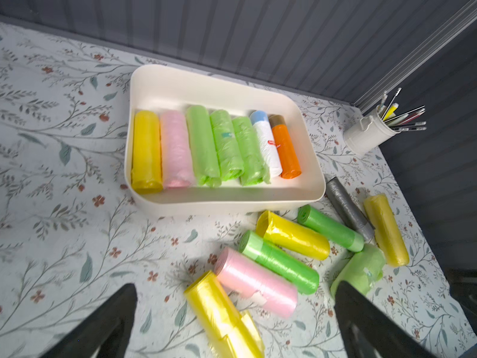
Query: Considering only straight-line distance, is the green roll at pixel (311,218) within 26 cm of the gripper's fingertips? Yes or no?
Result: no
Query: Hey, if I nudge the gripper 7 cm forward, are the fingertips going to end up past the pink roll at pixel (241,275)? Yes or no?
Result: no
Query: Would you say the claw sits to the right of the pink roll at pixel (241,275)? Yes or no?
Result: no
